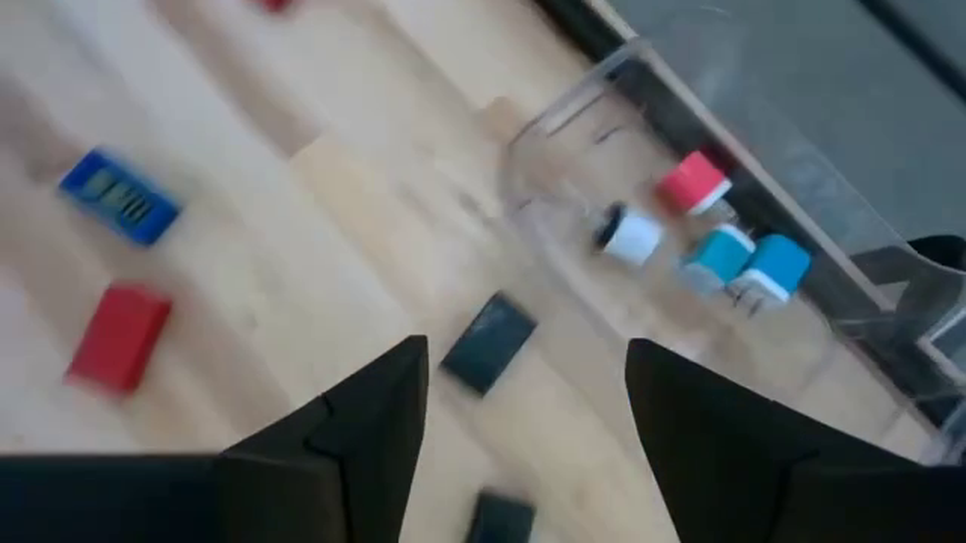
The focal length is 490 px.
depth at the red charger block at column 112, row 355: 11.4 in
